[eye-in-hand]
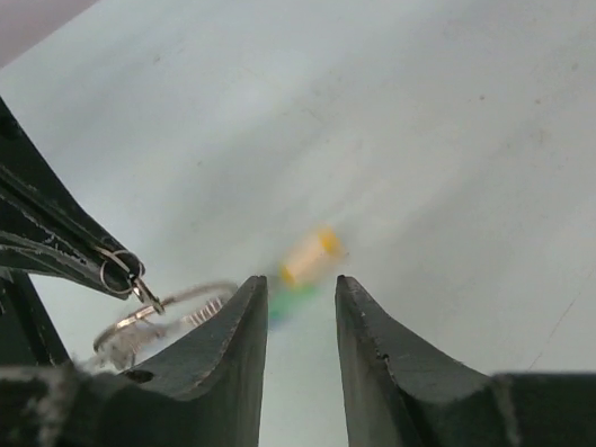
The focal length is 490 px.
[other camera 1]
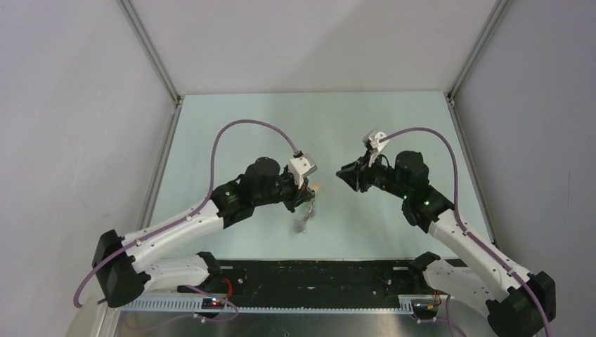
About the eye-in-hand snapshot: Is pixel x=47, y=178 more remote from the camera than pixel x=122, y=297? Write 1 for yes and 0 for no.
0
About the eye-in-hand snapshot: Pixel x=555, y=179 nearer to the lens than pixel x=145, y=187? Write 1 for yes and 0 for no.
1
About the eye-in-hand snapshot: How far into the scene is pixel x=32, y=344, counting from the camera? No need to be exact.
around 17 in
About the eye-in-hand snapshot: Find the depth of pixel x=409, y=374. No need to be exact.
around 3 in
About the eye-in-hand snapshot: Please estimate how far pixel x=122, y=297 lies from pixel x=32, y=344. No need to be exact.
around 11 in
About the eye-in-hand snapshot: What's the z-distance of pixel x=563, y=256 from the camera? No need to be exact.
around 14 in
